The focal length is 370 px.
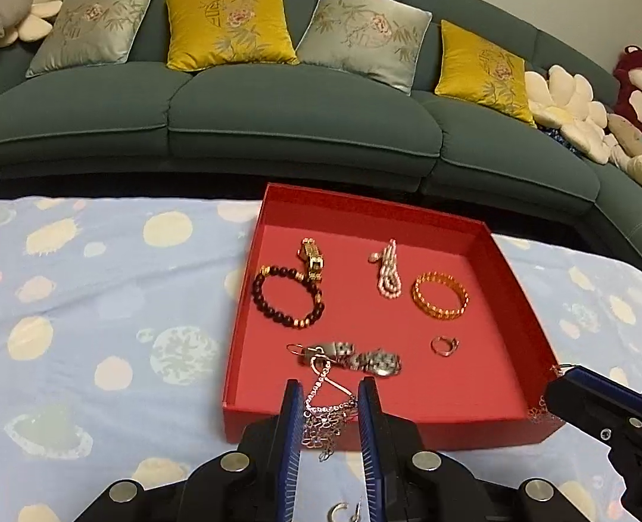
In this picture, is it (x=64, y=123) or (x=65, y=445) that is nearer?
(x=65, y=445)

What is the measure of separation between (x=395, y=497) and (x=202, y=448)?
0.561 ft

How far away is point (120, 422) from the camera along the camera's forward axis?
7.65 inches

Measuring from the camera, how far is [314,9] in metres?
1.135

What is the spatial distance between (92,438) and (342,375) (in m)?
0.180

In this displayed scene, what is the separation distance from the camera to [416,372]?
10.60 inches

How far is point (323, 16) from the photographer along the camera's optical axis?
1.095 m

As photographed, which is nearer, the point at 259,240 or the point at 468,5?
the point at 259,240

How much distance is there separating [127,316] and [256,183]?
85.9 centimetres

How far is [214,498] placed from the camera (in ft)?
0.202

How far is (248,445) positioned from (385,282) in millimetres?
268

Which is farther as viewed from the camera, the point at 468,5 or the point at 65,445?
the point at 468,5

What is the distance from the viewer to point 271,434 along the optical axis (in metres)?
0.088

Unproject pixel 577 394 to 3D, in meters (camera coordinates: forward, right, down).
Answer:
(0.121, 0.109, 0.054)

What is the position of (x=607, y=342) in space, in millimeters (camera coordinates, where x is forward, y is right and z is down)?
(343, 351, 89)

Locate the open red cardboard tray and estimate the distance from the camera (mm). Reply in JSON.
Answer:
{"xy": [511, 282], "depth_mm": 315}

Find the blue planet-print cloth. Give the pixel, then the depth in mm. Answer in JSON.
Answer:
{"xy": [52, 329], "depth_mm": 233}

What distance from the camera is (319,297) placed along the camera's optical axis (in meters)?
0.306

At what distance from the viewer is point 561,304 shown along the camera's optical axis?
14.94 inches
